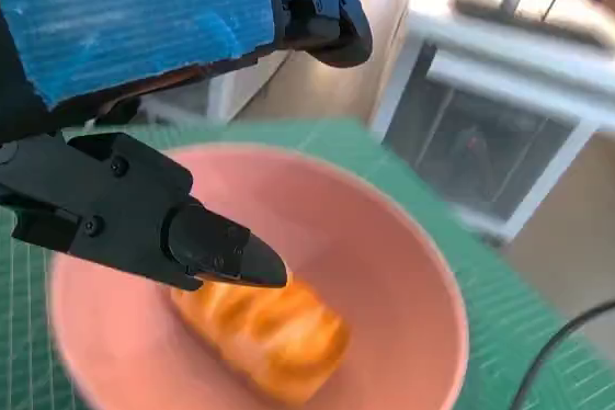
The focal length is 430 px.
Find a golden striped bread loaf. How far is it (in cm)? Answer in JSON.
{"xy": [277, 336], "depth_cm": 20.7}
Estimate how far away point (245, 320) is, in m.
0.21
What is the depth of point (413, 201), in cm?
43.8
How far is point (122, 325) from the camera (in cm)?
20.3
